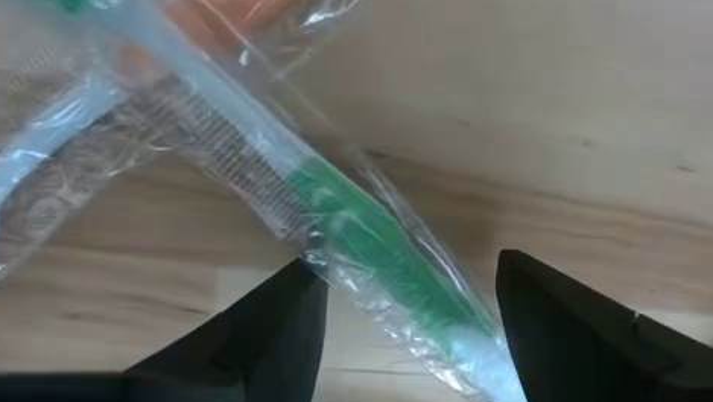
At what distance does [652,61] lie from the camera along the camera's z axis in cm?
8.8

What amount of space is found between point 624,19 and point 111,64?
0.087 meters

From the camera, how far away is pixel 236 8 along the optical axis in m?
0.076

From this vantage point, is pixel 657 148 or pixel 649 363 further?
pixel 657 148

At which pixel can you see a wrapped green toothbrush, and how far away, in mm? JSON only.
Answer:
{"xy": [373, 244], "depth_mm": 102}

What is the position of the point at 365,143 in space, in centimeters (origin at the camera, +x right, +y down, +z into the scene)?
(0.2, -1.1, 9.1)

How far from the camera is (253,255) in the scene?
0.102 m

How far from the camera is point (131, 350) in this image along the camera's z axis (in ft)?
0.370

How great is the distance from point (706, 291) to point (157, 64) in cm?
13.8

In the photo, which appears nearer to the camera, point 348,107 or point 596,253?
point 348,107

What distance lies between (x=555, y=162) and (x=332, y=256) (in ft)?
0.162

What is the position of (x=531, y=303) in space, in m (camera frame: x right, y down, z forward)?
(0.031, 0.018, 0.088)

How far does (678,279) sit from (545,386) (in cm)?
6.2

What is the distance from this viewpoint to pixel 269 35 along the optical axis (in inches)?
3.12

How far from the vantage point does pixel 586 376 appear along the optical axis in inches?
2.82

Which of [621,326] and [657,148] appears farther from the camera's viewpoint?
[657,148]

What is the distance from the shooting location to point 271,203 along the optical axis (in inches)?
3.74

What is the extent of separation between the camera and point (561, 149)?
0.316 feet
